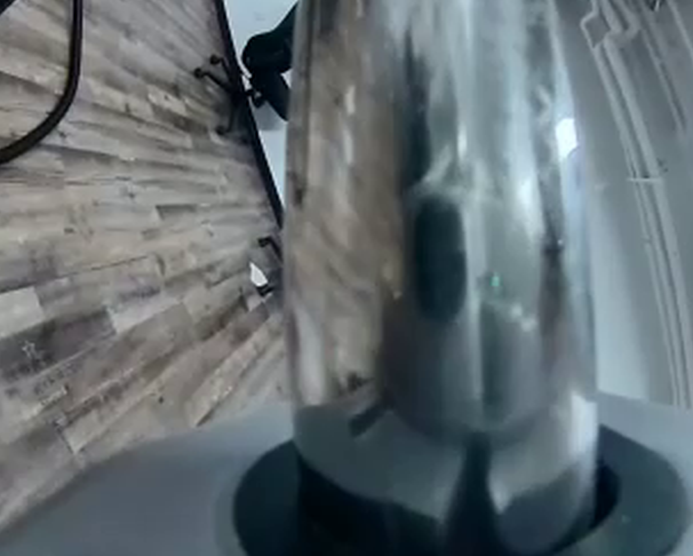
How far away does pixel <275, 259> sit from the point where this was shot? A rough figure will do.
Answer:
246 cm.
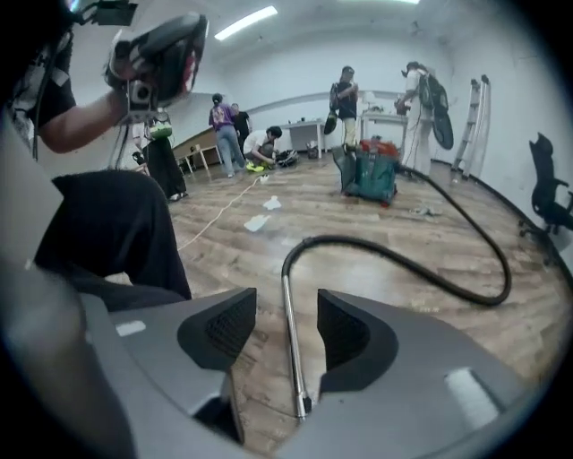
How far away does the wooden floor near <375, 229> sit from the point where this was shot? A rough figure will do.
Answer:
66 cm.
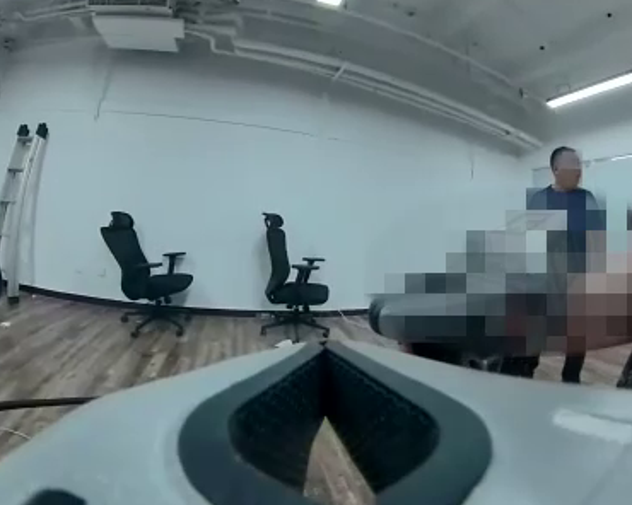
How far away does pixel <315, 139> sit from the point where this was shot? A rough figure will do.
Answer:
275 cm.
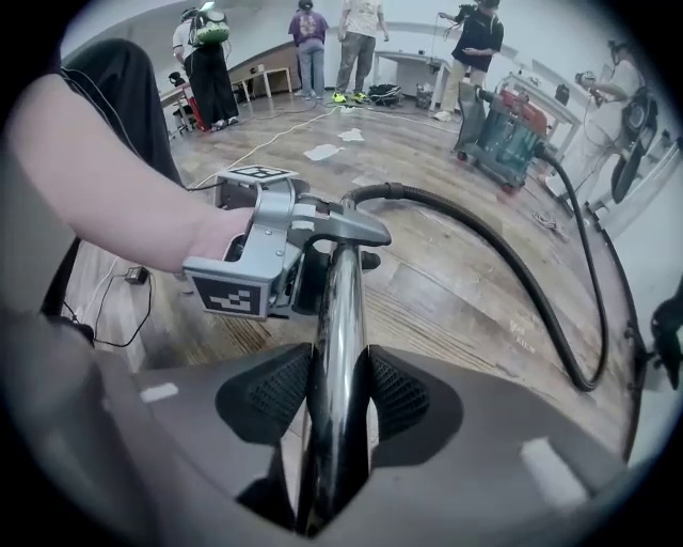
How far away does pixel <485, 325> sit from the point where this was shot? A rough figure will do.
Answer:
30 cm.
